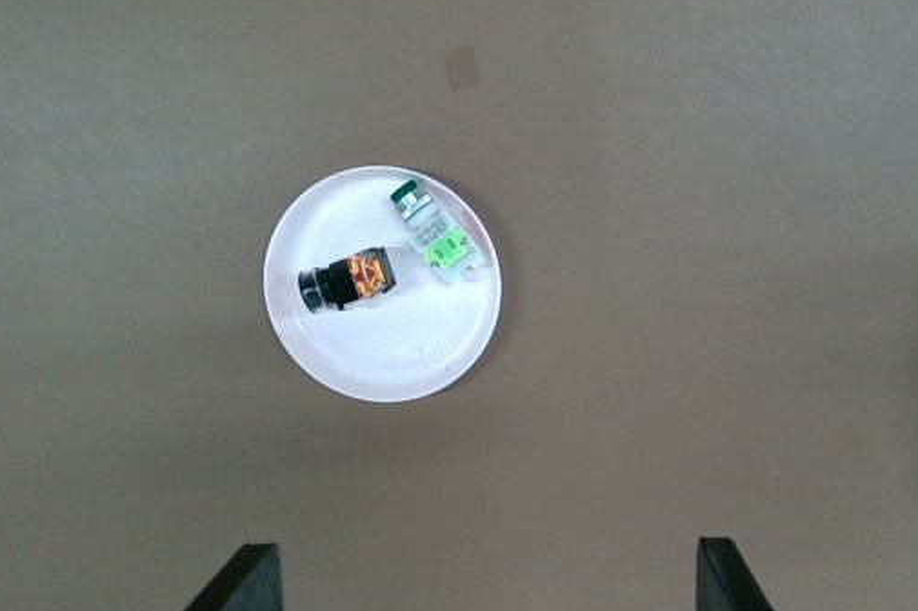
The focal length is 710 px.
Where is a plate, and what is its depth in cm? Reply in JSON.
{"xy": [397, 346], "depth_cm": 56.9}
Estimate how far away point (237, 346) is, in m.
0.575
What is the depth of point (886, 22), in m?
0.522
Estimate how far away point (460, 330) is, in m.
0.564
